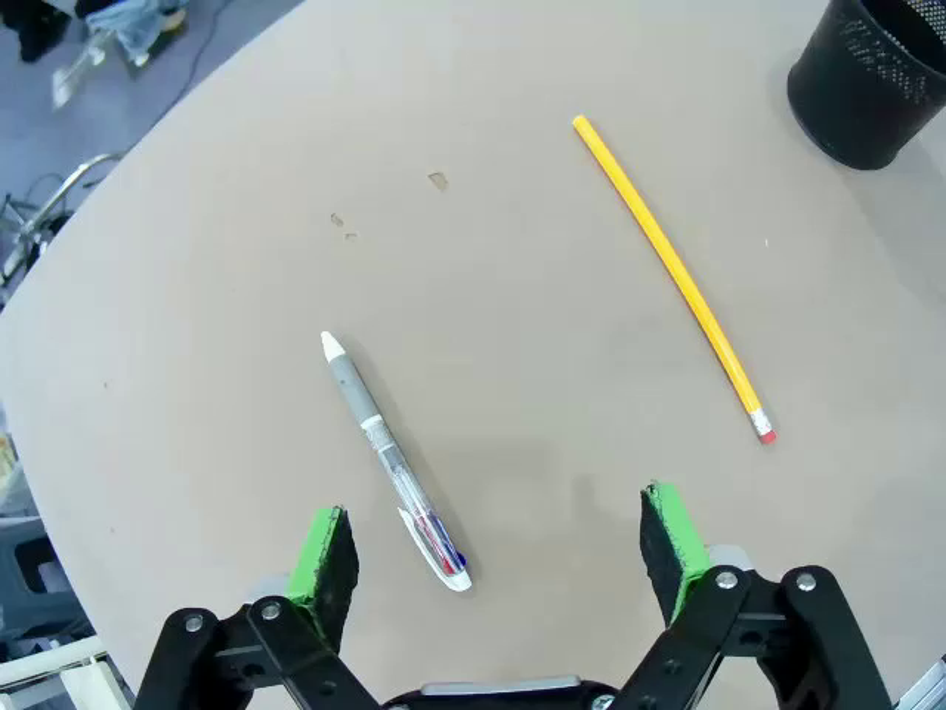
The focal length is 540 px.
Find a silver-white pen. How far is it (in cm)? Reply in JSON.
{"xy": [388, 451], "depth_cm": 24.9}
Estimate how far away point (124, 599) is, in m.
0.28
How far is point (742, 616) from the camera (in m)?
0.09
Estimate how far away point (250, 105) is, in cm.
29.8
